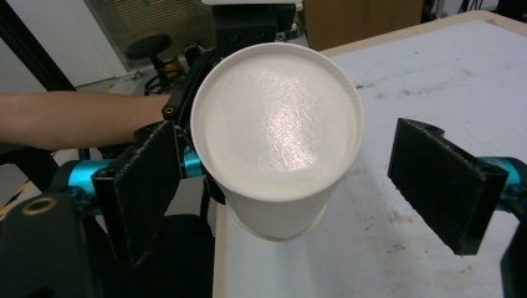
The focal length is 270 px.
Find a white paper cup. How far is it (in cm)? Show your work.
Pixel: (277, 121)
Edge pixels: (198, 93), (340, 174)
Span in the image = √((340 - 198)² + (174 - 93)²) = 163 px
True span ≈ 5.6 cm
Depth = focal length · true span / span in the image = 270 · 5.6 / 163 = 9.3 cm
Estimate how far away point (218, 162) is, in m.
0.09
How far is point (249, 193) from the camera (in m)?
0.09
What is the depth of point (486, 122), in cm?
32.3
